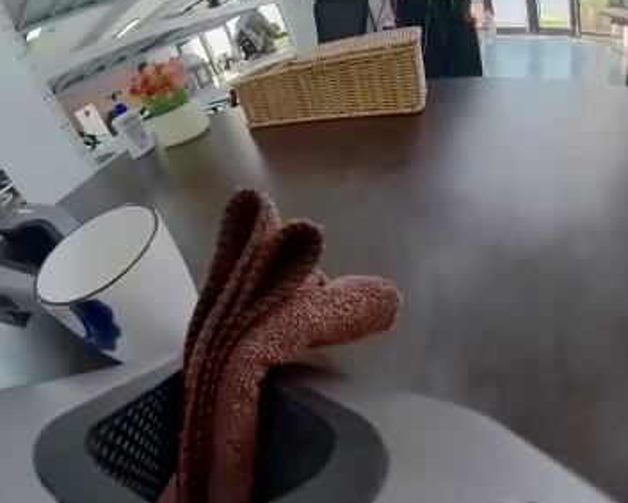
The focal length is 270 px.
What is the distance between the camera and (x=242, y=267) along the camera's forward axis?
0.08m

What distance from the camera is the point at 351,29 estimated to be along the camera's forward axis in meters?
1.09

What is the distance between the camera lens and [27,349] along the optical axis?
0.564 feet

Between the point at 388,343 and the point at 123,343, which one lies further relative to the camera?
the point at 388,343

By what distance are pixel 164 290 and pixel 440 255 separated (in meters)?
0.18

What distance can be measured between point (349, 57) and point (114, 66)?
164.4 cm

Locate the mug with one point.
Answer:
(118, 278)

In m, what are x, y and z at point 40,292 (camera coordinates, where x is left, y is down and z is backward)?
(0.132, 0.026, -0.088)

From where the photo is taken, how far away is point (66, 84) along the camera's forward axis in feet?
2.63

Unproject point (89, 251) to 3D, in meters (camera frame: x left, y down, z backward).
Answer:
(0.128, 0.003, -0.120)

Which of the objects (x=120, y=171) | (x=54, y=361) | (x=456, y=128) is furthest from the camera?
(x=120, y=171)

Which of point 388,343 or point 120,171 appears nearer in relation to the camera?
point 388,343

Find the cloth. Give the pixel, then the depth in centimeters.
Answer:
(246, 335), 8.0 centimeters

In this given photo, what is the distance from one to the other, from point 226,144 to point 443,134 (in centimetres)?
34.2

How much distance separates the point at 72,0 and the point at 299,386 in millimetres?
1948

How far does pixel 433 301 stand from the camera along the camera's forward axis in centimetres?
17.2

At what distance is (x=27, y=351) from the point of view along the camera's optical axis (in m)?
0.17

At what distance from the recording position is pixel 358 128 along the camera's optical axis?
0.36 metres

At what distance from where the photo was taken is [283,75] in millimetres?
373
